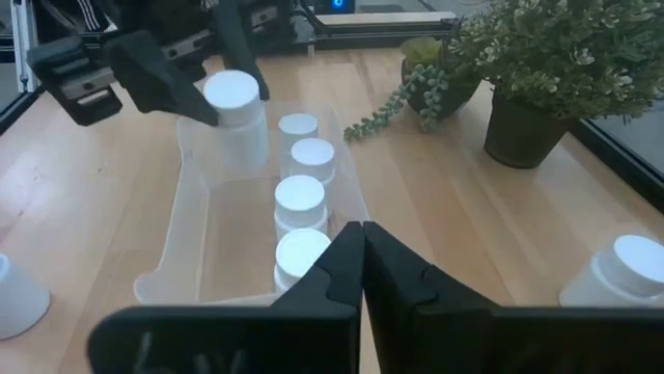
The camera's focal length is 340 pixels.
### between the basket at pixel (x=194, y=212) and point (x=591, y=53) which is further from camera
Of the basket at pixel (x=194, y=212) and point (x=591, y=53), the more distant from the viewpoint is the basket at pixel (x=194, y=212).

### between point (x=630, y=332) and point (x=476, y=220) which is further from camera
Of point (x=630, y=332) and point (x=476, y=220), the more distant from the viewpoint is point (x=476, y=220).

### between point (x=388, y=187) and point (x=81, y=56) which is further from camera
Of point (x=388, y=187) and point (x=81, y=56), the more distant from the viewpoint is point (x=388, y=187).

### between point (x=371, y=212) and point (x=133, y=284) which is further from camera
Of point (x=371, y=212) and point (x=133, y=284), the more distant from the viewpoint is point (x=371, y=212).

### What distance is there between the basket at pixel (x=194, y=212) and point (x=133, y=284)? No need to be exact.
The segment joining the basket at pixel (x=194, y=212) and point (x=133, y=284) has a length of 8 centimetres.

